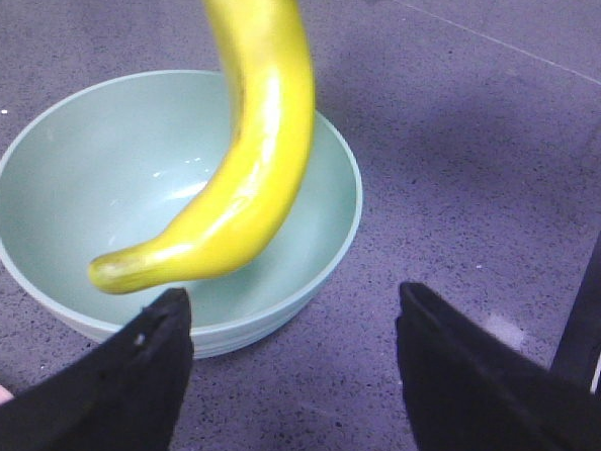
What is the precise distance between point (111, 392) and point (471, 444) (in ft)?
0.17

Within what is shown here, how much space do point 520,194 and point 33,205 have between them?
380 mm

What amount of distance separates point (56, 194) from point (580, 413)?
0.29m

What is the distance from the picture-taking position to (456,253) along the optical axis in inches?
15.40

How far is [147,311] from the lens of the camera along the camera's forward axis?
0.318 ft

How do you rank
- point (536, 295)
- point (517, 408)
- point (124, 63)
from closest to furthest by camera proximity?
point (517, 408), point (536, 295), point (124, 63)

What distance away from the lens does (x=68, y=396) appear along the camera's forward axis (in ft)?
0.22

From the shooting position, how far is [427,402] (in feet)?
0.32

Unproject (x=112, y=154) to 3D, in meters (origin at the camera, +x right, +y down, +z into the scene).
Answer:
(-0.126, -0.048, 0.334)

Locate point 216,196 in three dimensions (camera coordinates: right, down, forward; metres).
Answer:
(-0.038, -0.013, 0.224)

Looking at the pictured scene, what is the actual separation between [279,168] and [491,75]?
428mm

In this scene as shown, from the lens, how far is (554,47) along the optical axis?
0.62 m

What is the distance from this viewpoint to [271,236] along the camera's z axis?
0.23 meters

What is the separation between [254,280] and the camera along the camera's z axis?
13.09 inches

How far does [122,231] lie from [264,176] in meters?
0.15

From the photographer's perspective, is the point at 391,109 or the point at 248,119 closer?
the point at 248,119

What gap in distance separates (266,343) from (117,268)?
0.440ft

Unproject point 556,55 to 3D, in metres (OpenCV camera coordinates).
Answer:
(0.314, -0.209, 0.613)

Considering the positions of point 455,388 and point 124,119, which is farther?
point 124,119

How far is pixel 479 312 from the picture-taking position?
359 millimetres

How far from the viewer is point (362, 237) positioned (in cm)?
38.8

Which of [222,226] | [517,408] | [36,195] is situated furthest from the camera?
[36,195]

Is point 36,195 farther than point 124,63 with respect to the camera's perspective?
No
